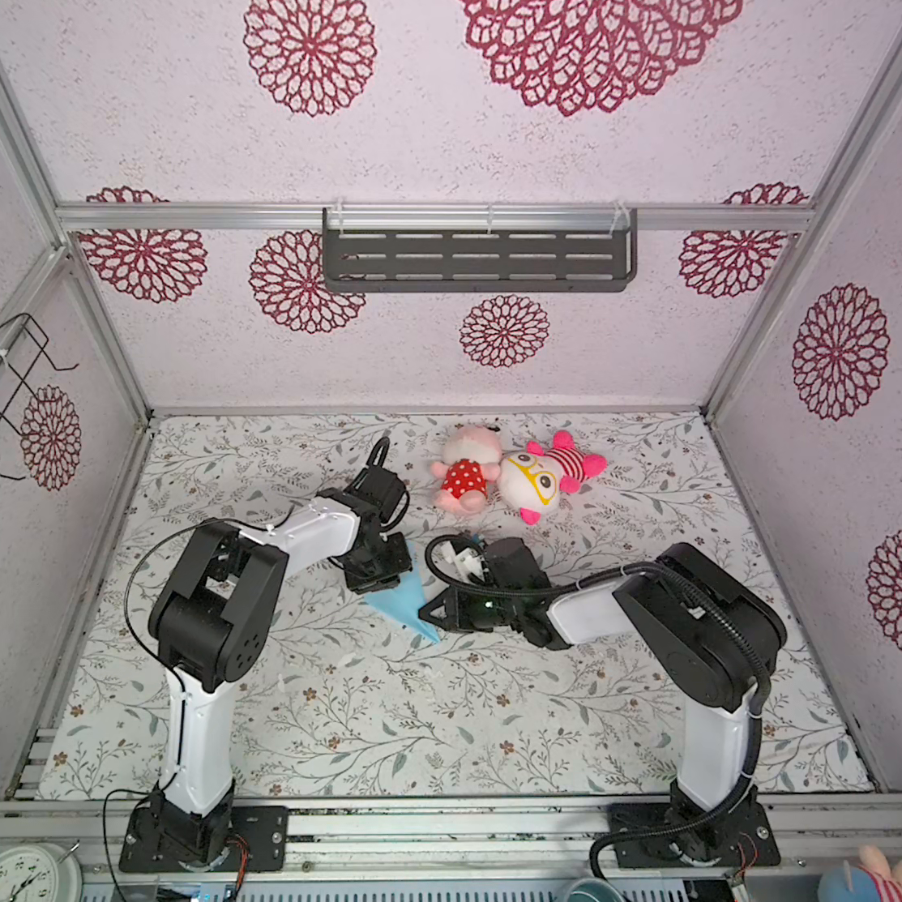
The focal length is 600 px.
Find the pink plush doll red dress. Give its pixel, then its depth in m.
(472, 455), 1.082 m
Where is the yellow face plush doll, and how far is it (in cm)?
(532, 479), 102.5 cm
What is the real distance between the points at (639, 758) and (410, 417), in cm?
71.8
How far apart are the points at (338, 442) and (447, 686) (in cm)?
52.2
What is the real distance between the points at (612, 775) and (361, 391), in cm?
81.5
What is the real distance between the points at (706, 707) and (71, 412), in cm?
102.1
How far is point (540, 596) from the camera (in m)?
0.807
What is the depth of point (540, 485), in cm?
102.5
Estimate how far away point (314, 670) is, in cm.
89.8
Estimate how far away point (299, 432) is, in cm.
120.8
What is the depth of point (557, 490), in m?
1.045
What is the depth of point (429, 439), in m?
1.195
